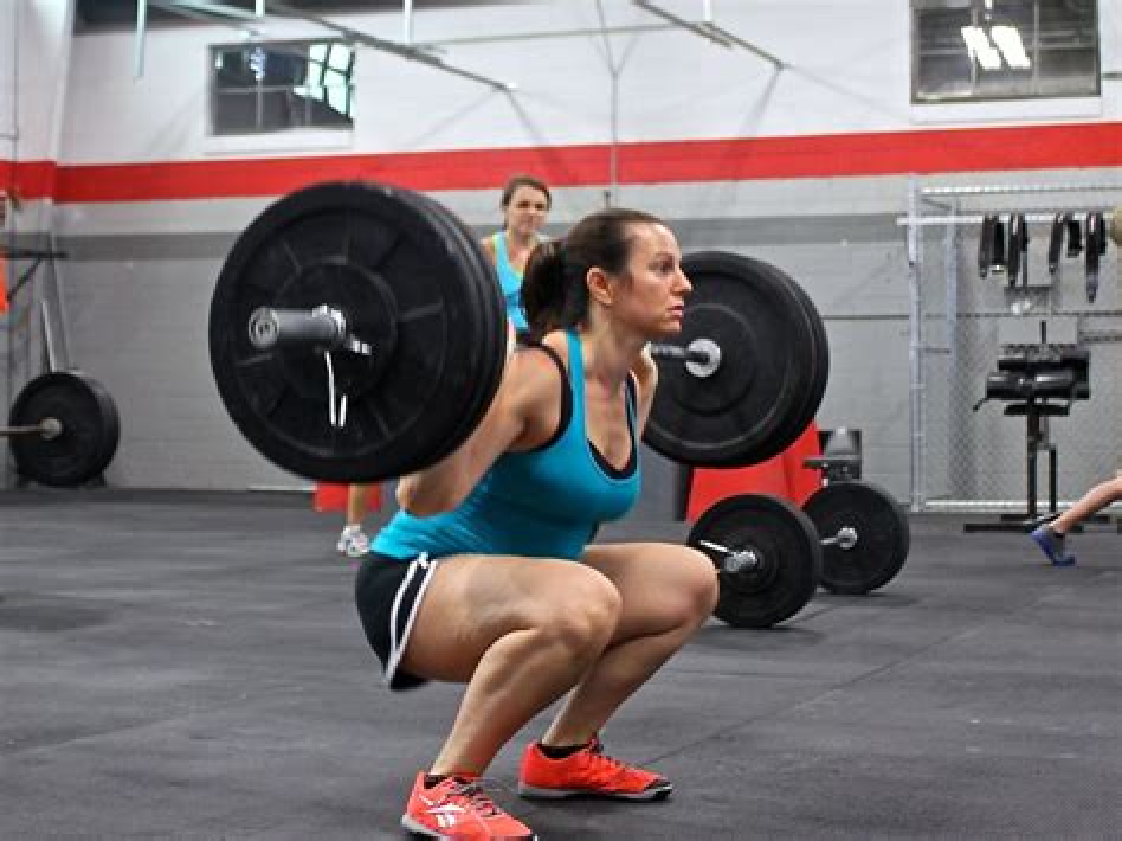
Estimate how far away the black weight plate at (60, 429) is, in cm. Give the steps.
Edge pixels: (0, 432), (120, 432)
Physical size ≈ 28.1 cm
Size in pixels = 120 - 0 = 120 px
Focal length ≈ 1810 px
Distance = focal length × physical size / size in pixels = 1810 × 28.1 / 120 = 423.8 cm
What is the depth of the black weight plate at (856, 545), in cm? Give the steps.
Edge pixels: (856, 481), (856, 595)
Physical size ≈ 28.8 cm
Size in pixels = 595 - 481 = 114 px
Distance = focal length × physical size / size in pixels = 1810 × 28.8 / 114 = 457.3 cm
